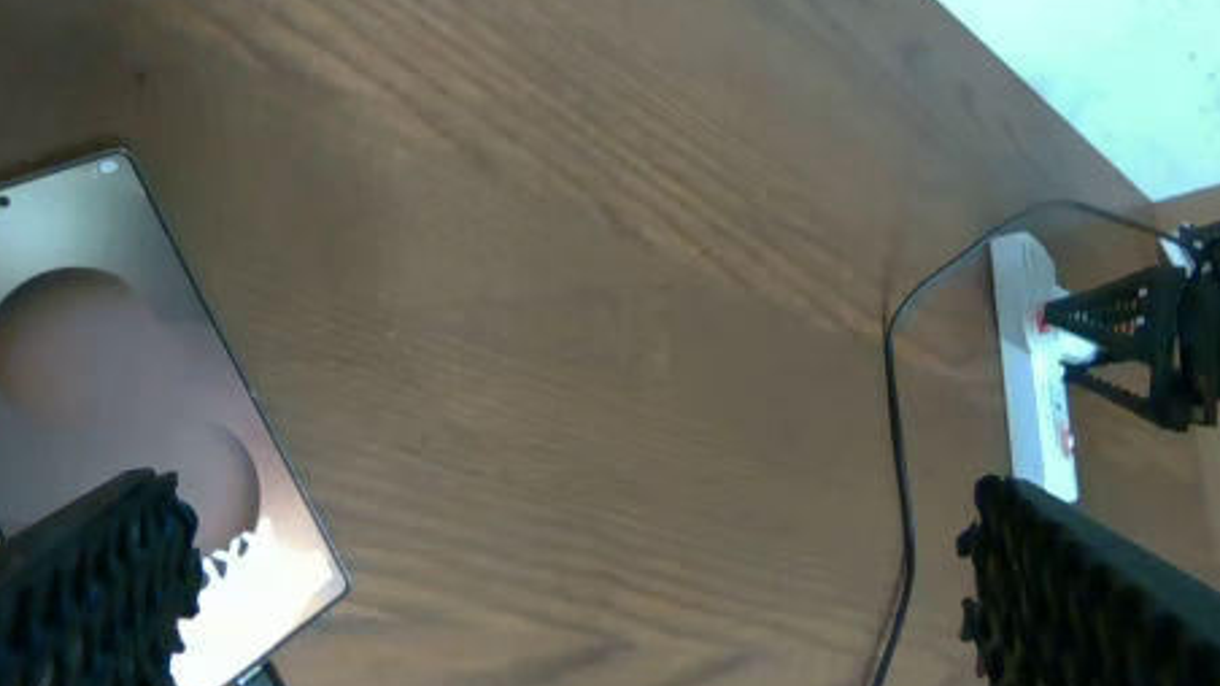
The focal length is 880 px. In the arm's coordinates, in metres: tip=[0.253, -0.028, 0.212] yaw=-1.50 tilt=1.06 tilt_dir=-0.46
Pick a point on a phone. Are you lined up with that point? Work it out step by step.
Phone: pixel (33, 298)
Spot straight below the gripper: (76, 551)
Error right in the picture: about -0.027 m
Error up in the picture: about 0.067 m
Picture right, in the arm's axes = (cos(yaw), sin(yaw)) = (cos(-1.50), sin(-1.50)) = (0.071, -0.997)
Picture up, in the arm's axes = (-sin(yaw), cos(yaw)) = (0.997, 0.071)
Move = error right * picture right + error up * picture up = -0.027 * (0.071, -0.997) + 0.067 * (0.997, 0.071) = (0.065, 0.032) m
Target = tip + move = (0.253, -0.028) + (0.065, 0.032) = (0.318, 0.004) m
Length of the move = sqrt(0.065^2 + 0.032^2) = 0.072 m
Lined up (within 0.02 m)? 0.072 >= 0.02, so no
